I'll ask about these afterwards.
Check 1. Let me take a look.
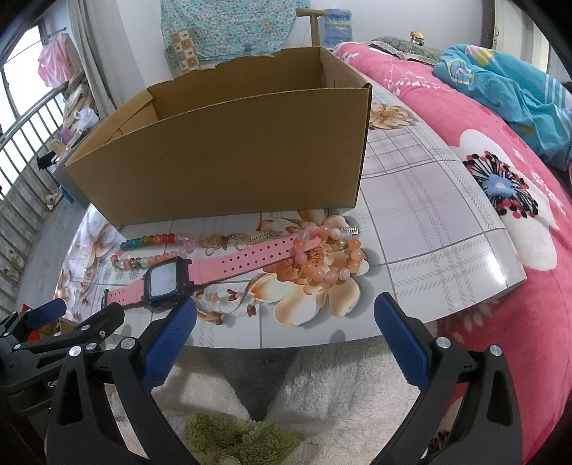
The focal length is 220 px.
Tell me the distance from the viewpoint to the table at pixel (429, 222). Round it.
about 0.19m

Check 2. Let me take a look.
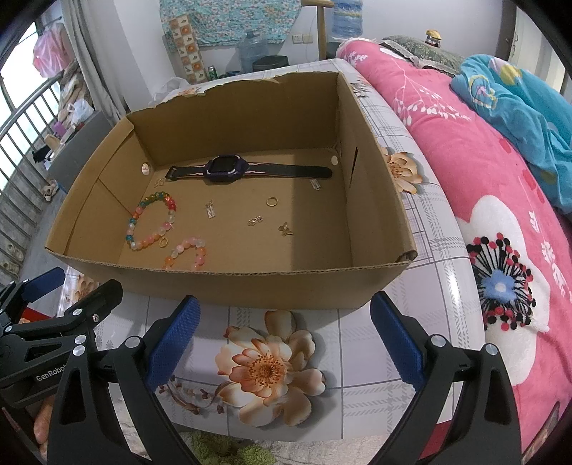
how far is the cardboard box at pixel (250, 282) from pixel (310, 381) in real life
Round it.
about 0.12m

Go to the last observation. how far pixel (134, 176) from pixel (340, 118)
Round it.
about 0.30m

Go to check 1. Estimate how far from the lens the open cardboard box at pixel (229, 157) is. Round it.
about 0.17m

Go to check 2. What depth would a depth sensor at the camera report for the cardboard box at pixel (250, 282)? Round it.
about 0.10m

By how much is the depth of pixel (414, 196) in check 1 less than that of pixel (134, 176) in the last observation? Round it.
0.06m

